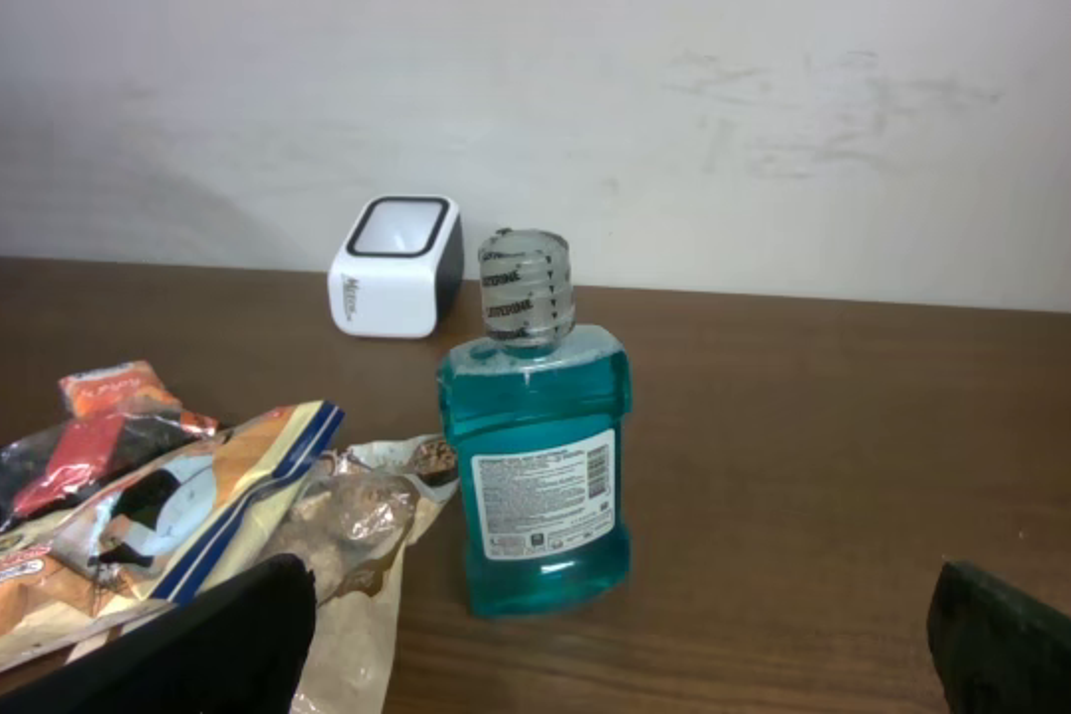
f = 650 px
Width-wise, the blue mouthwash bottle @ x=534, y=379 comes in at 7 cm.
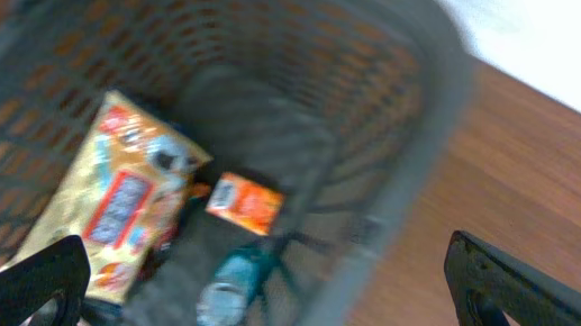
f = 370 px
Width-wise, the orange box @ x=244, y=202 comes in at 5 cm.
